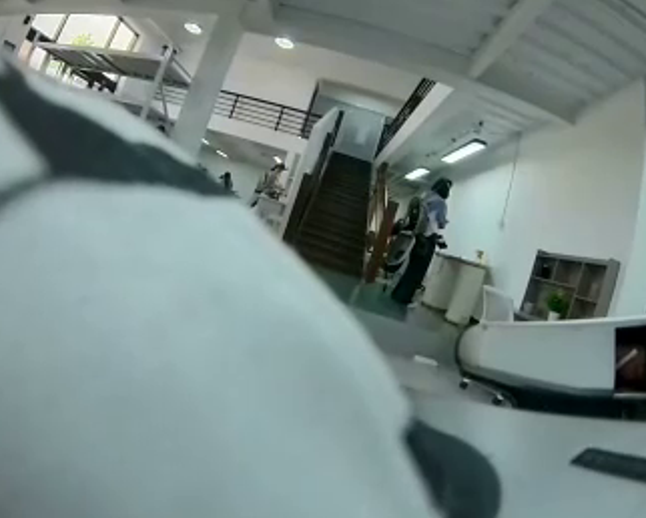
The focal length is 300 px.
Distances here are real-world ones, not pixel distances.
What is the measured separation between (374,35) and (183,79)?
1.859 m

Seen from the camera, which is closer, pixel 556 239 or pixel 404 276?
pixel 556 239

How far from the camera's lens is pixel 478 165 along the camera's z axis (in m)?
4.404

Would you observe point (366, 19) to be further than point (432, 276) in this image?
No

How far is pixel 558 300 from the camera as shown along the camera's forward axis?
220.4cm

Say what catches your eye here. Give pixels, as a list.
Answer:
- blurred cushion (63, 468)

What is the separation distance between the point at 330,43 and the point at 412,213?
6.812 ft

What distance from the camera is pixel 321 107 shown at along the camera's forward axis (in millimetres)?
6252

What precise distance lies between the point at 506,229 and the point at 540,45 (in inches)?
85.26

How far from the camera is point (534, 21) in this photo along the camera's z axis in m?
1.609

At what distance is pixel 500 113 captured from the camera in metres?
3.150

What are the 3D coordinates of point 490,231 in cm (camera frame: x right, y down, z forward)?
(223.8, -31.5, 378.3)

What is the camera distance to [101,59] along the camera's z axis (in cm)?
208.5

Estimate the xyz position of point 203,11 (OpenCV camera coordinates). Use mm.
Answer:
(-1179, -2464, 2275)

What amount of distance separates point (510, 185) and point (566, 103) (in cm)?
127.5

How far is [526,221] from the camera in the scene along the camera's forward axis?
308.9 cm

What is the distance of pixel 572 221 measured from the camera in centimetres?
238.9

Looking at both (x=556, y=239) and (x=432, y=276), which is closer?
(x=556, y=239)
